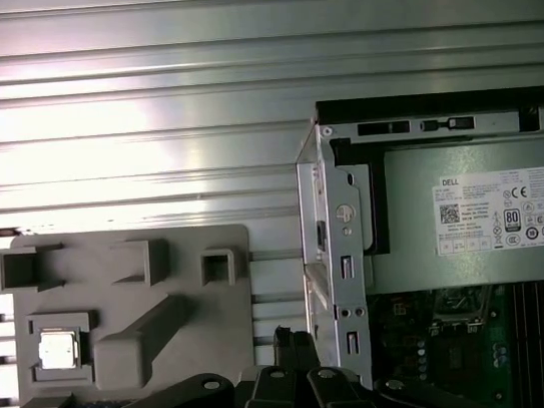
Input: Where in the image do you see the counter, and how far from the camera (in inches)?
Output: (139, 123), 14.7 in
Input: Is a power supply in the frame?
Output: yes
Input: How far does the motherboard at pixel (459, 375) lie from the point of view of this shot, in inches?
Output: 13.7 in
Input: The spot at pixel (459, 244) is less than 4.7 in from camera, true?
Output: no
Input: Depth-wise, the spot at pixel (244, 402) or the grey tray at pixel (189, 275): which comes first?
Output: the spot at pixel (244, 402)
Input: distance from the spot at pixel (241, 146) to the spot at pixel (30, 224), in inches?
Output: 8.3 in
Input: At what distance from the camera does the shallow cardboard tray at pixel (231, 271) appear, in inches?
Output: not in the image
